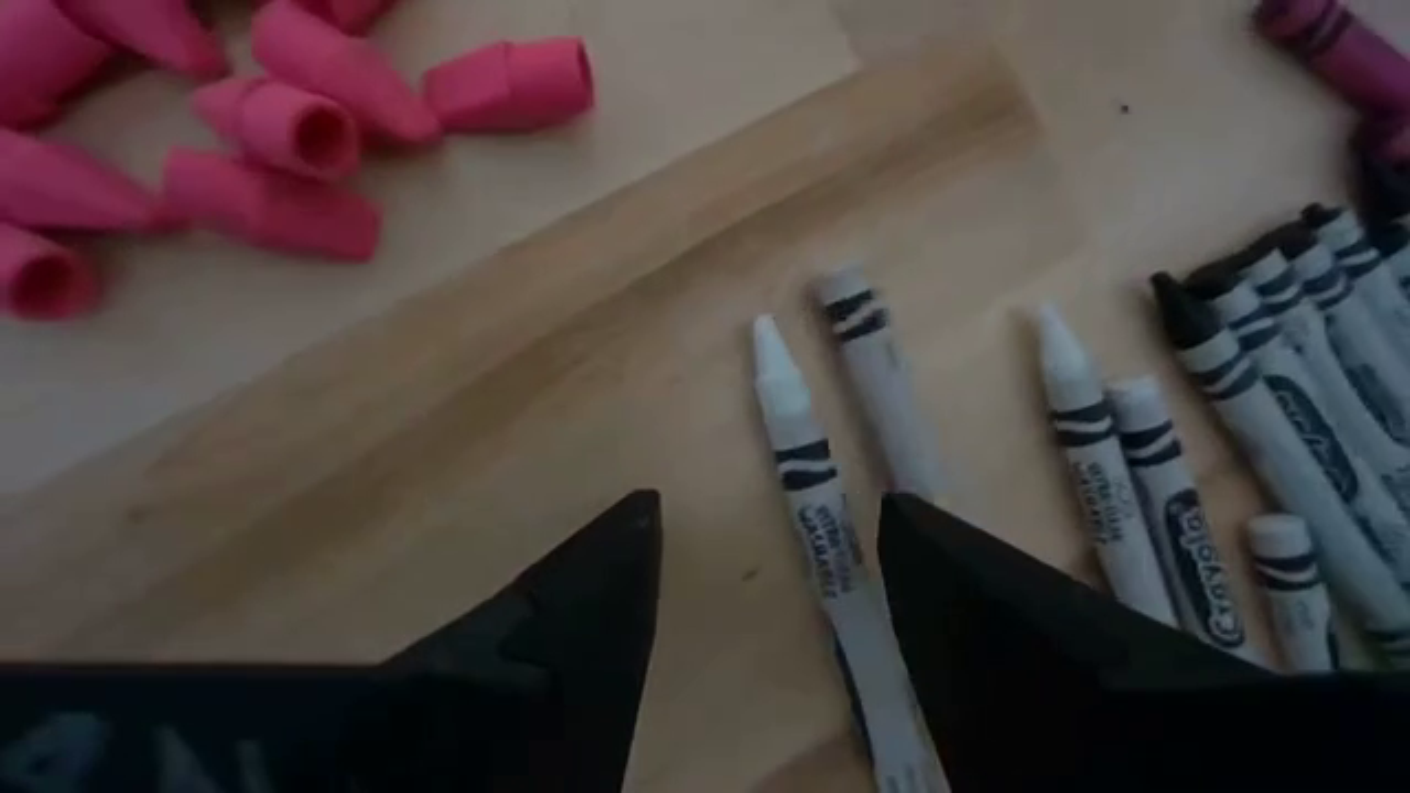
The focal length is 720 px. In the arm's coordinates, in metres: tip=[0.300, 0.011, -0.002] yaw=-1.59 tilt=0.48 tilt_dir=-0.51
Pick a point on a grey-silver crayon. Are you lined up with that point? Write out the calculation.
Grey-silver crayon: at (1281, 540)
Where the gripper would land: (767, 524)
Error right in the picture ~ 0.094 m
Error up in the picture ~ -0.004 m
Picture right, in the arm's axes = (cos(yaw), sin(yaw)) = (cos(-1.59), sin(-1.59)) = (-0.019, -1.000)
Picture up, in the arm's axes = (-sin(yaw), cos(yaw)) = (1.000, -0.019)
Move = error right * picture right + error up * picture up = 0.094 * (-0.019, -1.000) + (-0.004) * (1.000, -0.019) = (-0.006, -0.094) m
New position = tip + move = (0.300, 0.011) + (-0.006, -0.094) = (0.294, -0.083) m
Length of the move = sqrt((-0.006)**2 + (-0.094)**2) = 0.094 m
Lined up (within 0.02 m)? 0.094 >= 0.02, so no
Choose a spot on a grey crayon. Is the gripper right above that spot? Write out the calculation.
Grey crayon: at (860, 318)
Where the gripper would land: (767, 524)
Error right in the picture ~ 0.015 m
Error up in the picture ~ 0.033 m
Picture right, in the arm's axes = (cos(yaw), sin(yaw)) = (cos(-1.59), sin(-1.59)) = (-0.019, -1.000)
Picture up, in the arm's axes = (-sin(yaw), cos(yaw)) = (1.000, -0.019)
Move = error right * picture right + error up * picture up = 0.015 * (-0.019, -1.000) + 0.033 * (1.000, -0.019) = (0.033, -0.016) m
New position = tip + move = (0.300, 0.011) + (0.033, -0.016) = (0.333, -0.005) m
Length of the move = sqrt(0.033**2 + (-0.016)**2) = 0.037 m
Lined up (within 0.02 m)? 0.037 >= 0.02, so no
